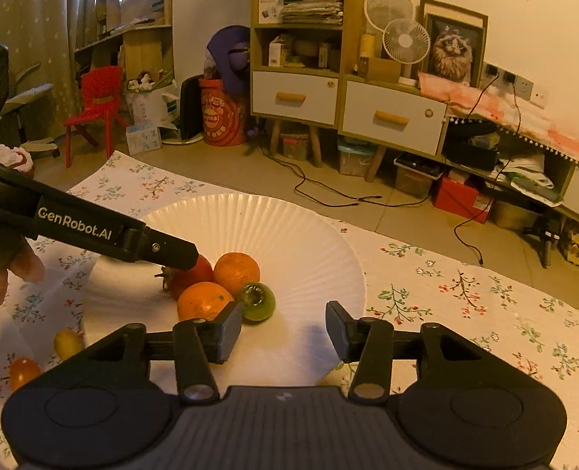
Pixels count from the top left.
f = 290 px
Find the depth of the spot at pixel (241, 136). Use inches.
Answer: 53.9 in
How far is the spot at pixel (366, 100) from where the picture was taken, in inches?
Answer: 36.2 in
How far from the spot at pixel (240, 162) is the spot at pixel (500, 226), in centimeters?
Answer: 113.2 cm
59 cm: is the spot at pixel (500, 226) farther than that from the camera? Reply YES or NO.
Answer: YES
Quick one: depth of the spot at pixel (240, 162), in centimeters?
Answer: 122.7 cm
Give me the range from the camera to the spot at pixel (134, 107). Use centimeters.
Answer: 134.6 cm
